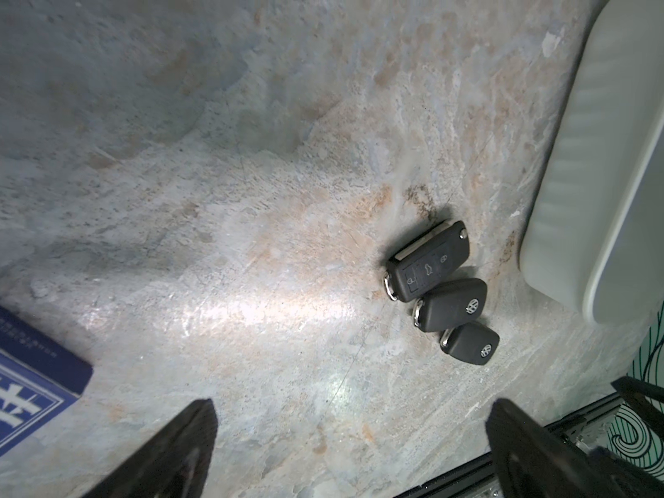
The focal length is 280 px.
Which of pixel (20, 219) or pixel (133, 320) is the shorter distance from the camera?
=> Pixel (20, 219)
20 inches — is pixel (240, 400) closer than that to the camera? Answer yes or no.
=> Yes
I'd like the distance from the camera to pixel (449, 289).
=> About 7.7 inches
Looking at this photo, what's the depth of pixel (544, 129)?
=> About 8.1 inches
Let me know the depth of pixel (287, 287).
=> About 6.3 inches
How far does pixel (608, 74) lie from the point of view of this shot?
=> About 7.0 inches
